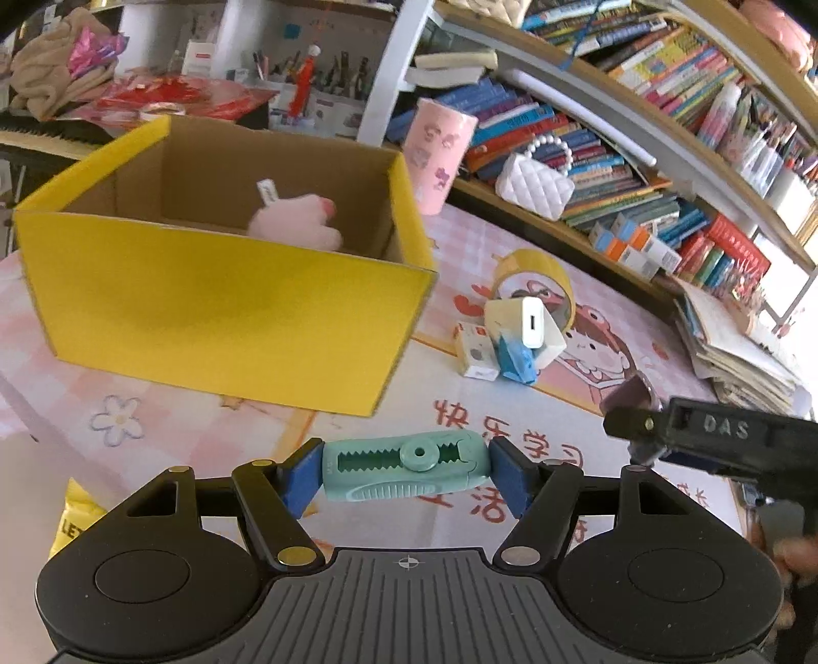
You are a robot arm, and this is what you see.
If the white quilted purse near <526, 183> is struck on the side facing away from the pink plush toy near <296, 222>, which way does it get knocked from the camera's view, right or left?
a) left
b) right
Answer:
a
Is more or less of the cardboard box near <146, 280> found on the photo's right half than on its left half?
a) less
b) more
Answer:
a
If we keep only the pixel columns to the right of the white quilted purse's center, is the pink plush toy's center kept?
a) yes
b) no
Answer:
b
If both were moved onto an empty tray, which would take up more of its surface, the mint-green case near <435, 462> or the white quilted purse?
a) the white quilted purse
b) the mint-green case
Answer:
a
